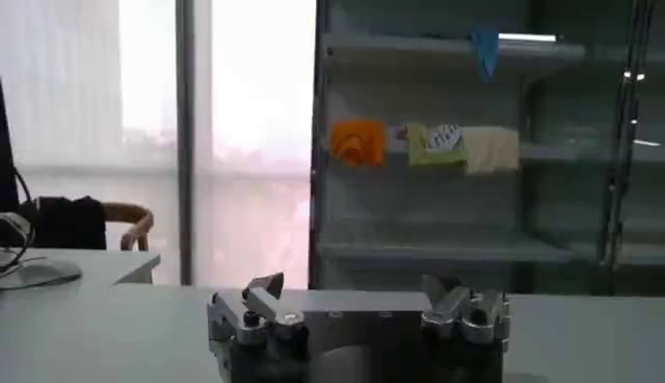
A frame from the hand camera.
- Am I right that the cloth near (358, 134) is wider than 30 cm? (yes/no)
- no
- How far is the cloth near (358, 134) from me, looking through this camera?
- 113.8 cm
